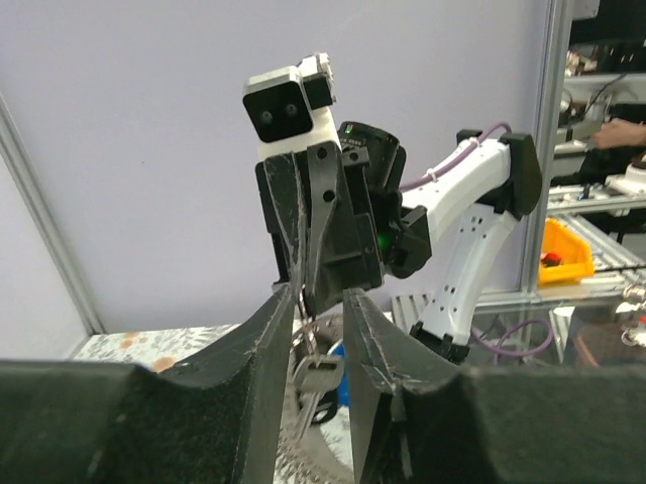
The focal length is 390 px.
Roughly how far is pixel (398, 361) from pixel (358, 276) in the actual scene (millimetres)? Between pixel (398, 361) and pixel (358, 276), the distance is 175mm.
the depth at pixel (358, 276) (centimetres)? The camera sees pixel (358, 276) at a depth of 25.4cm.
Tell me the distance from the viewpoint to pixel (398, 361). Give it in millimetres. From the viewpoint of this photo, pixel (398, 361) is 79mm away.
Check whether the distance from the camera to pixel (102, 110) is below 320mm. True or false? false
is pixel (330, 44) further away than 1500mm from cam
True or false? false
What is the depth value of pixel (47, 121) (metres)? From where the picture was taken, pixel (47, 121) is about 0.766m away.
